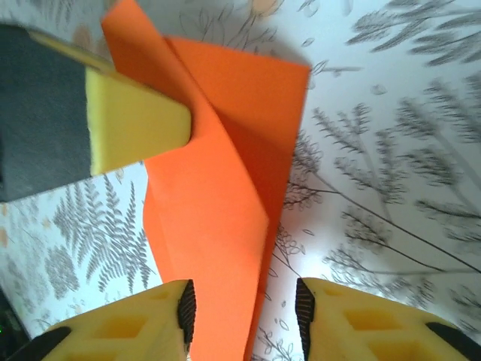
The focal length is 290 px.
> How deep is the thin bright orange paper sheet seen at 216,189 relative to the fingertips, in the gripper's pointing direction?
40mm
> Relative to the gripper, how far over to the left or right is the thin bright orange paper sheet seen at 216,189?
left by 12mm
